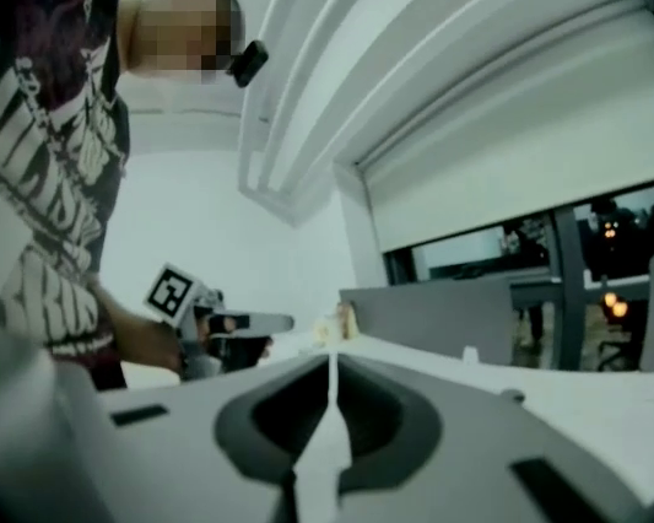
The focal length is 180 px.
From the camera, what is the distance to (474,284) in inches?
16.04

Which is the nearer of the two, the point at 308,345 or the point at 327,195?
the point at 308,345

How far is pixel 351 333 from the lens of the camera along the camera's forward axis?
0.894 m

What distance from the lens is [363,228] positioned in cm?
110.8

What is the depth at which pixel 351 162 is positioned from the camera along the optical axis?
1.134m

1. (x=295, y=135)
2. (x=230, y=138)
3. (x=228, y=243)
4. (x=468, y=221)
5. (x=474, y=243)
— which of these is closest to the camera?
(x=468, y=221)

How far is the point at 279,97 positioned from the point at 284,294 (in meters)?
2.305

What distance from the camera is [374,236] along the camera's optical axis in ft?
3.731

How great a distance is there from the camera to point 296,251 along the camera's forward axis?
1.757 metres

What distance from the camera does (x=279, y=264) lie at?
165.8cm

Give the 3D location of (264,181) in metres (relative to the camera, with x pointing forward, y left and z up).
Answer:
(1.571, 0.573, 0.736)

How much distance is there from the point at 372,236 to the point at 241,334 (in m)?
1.033

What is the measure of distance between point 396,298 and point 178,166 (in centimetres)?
207.3

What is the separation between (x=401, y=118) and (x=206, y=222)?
63.23 inches

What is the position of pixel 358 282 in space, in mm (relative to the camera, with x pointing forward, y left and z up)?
(1039, -183, -123)

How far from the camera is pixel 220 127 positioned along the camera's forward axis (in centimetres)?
165.8

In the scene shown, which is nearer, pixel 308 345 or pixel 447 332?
pixel 447 332

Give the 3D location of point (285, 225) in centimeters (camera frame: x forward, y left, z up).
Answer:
(175.2, 40.5, 35.2)

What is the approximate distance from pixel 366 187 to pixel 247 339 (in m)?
1.165

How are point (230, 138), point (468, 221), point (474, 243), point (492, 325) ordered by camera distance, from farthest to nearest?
point (230, 138), point (474, 243), point (468, 221), point (492, 325)

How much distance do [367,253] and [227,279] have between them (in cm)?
114.5

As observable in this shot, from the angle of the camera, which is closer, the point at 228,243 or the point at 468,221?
the point at 468,221

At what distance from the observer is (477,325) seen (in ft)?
1.309
